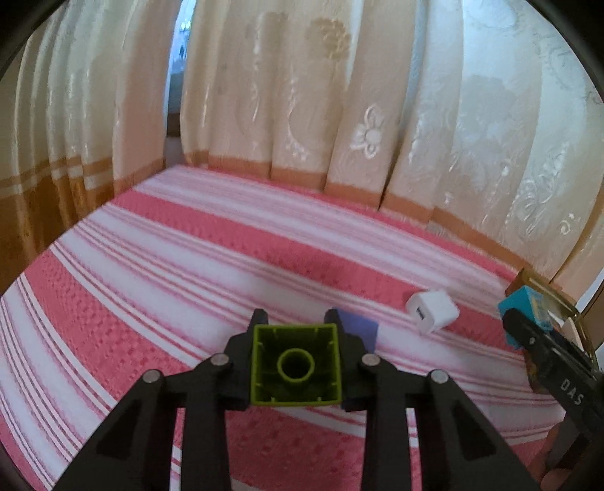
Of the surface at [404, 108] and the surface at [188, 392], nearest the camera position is the surface at [188, 392].
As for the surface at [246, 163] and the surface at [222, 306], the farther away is the surface at [246, 163].
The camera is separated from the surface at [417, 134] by 25.3 cm.
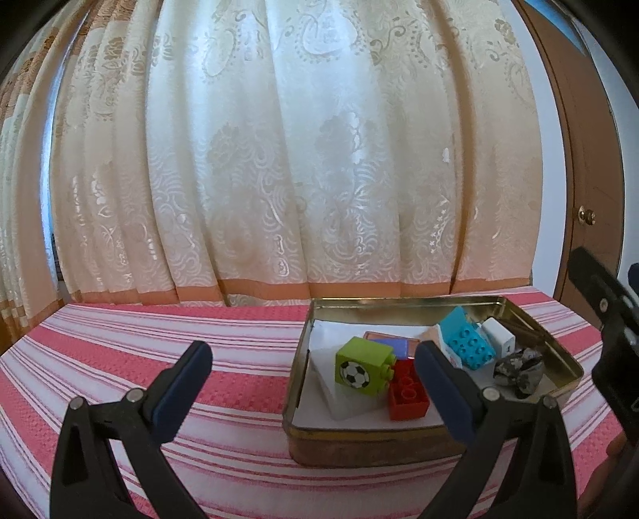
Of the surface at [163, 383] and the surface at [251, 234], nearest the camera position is the surface at [163, 383].
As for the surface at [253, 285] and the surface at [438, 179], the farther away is the surface at [253, 285].
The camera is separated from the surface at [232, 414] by 19.1 cm.
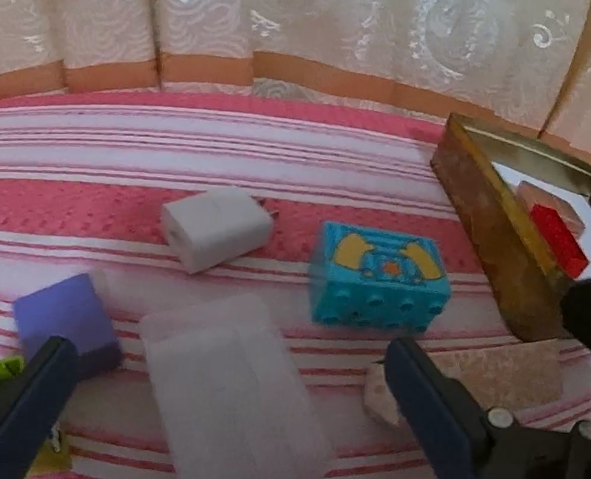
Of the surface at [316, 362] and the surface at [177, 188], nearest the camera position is the surface at [316, 362].
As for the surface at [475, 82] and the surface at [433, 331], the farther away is the surface at [475, 82].
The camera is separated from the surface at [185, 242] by 16.8 cm.
